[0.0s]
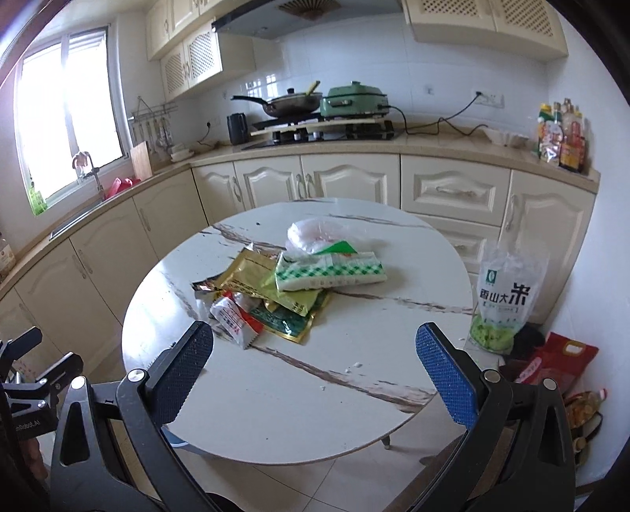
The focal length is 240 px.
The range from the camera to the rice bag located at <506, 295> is 698 mm.
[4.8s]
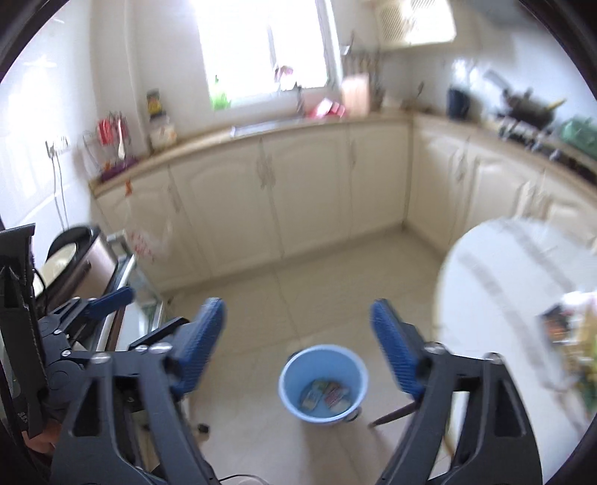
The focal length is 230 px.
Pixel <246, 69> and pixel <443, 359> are 1770 mm apart.
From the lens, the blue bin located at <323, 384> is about 689 mm away.
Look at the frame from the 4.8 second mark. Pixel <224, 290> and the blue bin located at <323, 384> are 789 mm apart.
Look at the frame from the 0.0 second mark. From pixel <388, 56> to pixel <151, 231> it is 1663 mm.
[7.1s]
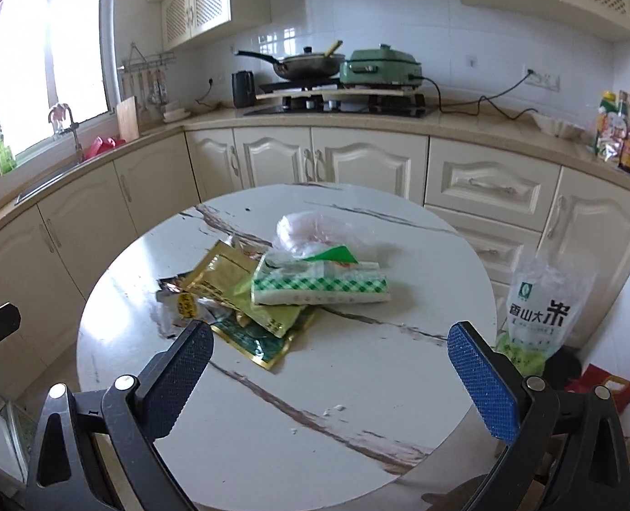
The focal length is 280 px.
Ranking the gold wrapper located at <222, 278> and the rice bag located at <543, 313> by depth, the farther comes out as the rice bag.
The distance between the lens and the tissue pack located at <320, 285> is 281 mm.
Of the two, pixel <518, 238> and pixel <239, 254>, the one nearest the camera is pixel <239, 254>.
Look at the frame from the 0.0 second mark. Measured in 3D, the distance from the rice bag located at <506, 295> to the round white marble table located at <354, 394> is 860 mm.
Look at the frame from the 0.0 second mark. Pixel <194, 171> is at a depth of 1324 mm.
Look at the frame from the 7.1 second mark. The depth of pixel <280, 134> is 980 mm.
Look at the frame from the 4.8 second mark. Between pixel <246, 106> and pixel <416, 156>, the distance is 1112 mm.
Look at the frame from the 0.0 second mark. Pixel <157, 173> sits 1225 mm from the camera.
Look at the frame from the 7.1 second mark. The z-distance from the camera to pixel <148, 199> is 1237 mm.
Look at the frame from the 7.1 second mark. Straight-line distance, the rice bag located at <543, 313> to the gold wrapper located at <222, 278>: 914 mm.
